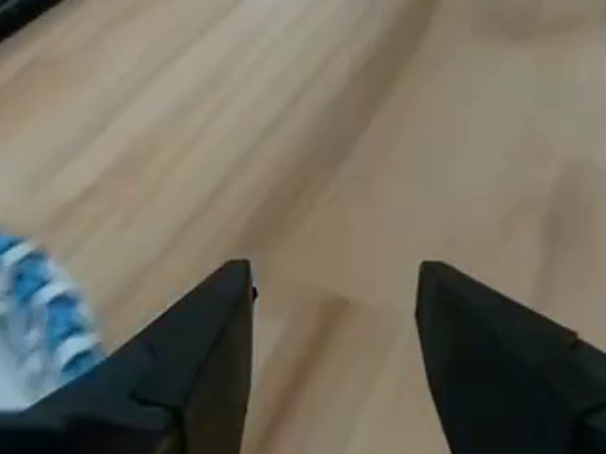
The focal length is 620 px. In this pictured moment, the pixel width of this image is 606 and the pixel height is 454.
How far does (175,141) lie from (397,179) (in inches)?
5.15

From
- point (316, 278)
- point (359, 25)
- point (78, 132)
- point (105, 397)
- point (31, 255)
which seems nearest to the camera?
point (105, 397)

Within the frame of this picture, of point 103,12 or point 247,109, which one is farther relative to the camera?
point 103,12

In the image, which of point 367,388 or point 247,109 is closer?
point 367,388

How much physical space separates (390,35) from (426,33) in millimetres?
25

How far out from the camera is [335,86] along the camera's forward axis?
1.272 feet

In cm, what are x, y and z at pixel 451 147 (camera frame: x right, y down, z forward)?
(8.4, -4.5, 34.8)

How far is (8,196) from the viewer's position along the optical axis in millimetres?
333

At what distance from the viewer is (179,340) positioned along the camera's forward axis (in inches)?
2.92

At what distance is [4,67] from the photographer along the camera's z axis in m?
0.410

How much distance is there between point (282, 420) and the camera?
0.821 ft

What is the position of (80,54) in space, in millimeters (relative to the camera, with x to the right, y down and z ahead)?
(-154, -120, 417)

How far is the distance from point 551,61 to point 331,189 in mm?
185

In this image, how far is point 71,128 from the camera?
1.208 feet

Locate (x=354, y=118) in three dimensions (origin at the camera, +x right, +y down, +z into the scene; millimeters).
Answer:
(31, -65, 367)

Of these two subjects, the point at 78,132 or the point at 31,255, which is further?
the point at 78,132

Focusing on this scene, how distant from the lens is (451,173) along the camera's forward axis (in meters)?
0.335

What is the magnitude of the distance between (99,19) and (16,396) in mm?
301

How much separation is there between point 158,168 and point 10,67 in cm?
15.6

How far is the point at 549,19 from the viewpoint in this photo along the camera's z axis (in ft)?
1.413

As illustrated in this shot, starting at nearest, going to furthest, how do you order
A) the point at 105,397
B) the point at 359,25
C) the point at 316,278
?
the point at 105,397, the point at 316,278, the point at 359,25

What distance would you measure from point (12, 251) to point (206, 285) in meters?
0.188

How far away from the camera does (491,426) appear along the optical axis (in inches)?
3.18
